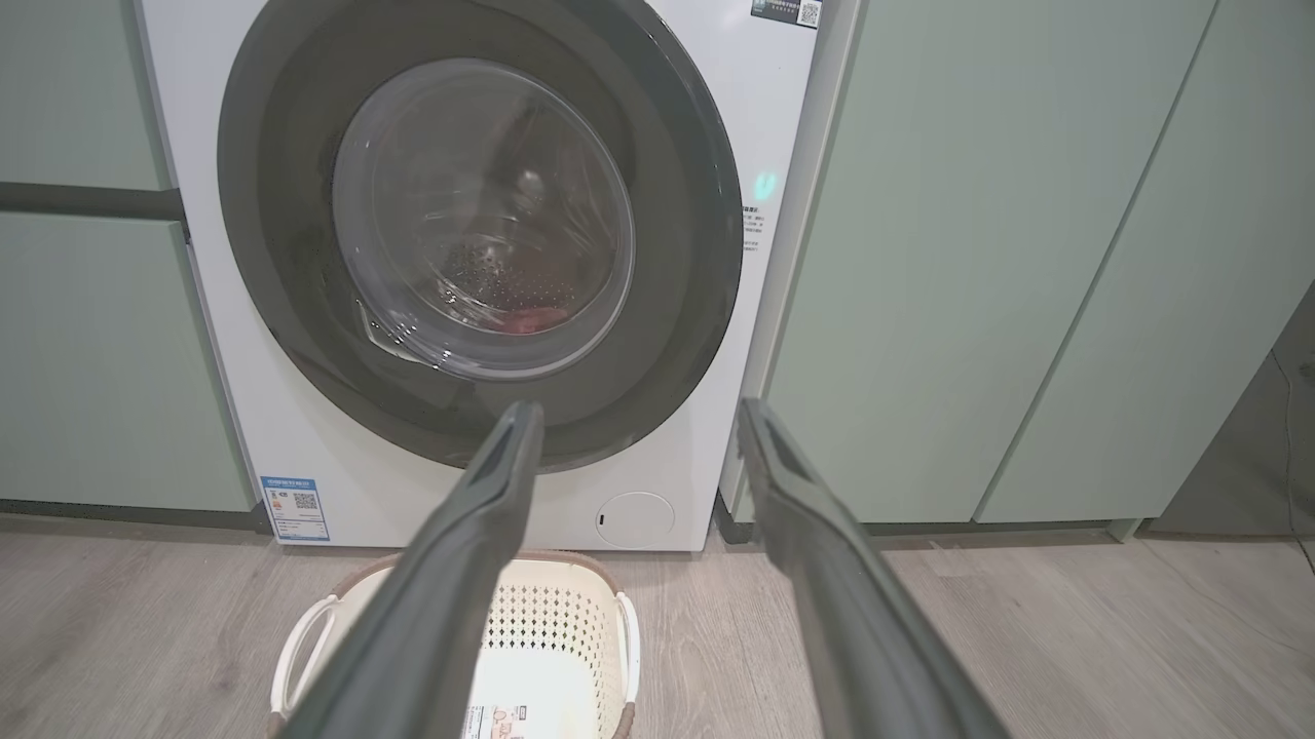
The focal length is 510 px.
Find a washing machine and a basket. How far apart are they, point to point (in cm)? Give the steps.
Washing machine: pixel (481, 170), depth: about 51.5 cm
Basket: pixel (555, 686), depth: about 57.6 cm
Gap across the image: about 57.5 cm
Depth gap = 57.6 - 51.5 = 6.1 cm
Total distance = sqrt(gap across the image^2 + depth gap^2) = sqrt(57.5^2 + 6.1^2) = 57.8 cm
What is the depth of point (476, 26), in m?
0.419
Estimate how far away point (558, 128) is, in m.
0.490
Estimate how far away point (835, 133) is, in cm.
51.5
